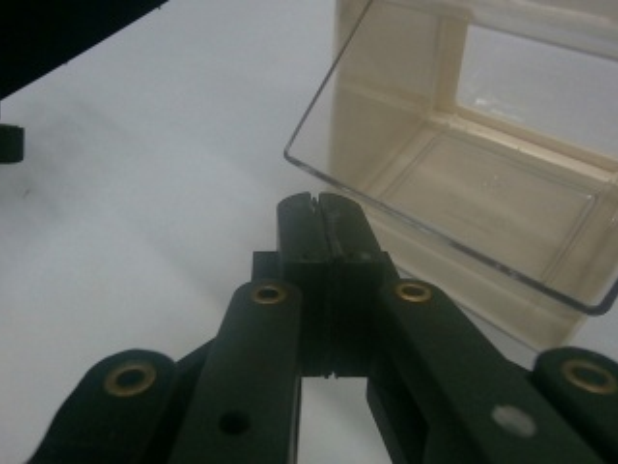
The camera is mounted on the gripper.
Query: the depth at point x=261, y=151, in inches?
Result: ~11.9 inches
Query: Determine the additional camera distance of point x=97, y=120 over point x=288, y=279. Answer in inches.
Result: ~10.5 inches
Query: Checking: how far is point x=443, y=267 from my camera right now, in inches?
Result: ~9.0 inches
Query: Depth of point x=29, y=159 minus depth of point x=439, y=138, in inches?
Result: ~1.9 inches
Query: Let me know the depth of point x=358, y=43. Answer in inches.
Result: ~7.7 inches
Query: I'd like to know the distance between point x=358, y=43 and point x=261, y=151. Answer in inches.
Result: ~4.9 inches
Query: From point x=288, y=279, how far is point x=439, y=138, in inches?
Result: ~9.1 inches
